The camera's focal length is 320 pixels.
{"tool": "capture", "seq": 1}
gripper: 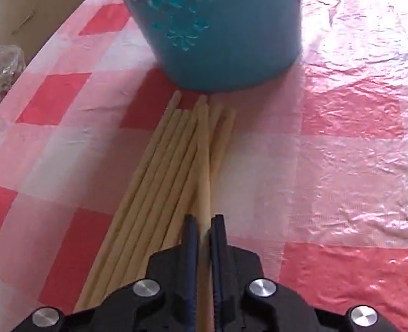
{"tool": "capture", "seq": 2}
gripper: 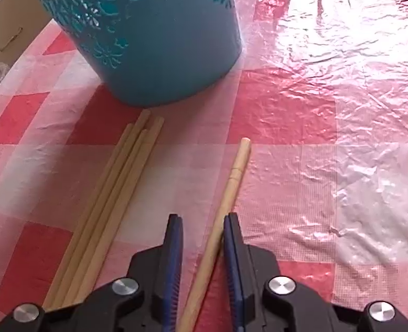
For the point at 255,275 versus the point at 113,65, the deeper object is the point at 113,65.
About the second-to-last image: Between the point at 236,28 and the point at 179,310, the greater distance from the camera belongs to the point at 236,28.
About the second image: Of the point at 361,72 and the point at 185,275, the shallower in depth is the point at 185,275.
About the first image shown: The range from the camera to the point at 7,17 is 38in.
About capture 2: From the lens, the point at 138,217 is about 6in away.
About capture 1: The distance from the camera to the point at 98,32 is 11in.
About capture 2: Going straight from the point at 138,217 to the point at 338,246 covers 4in.
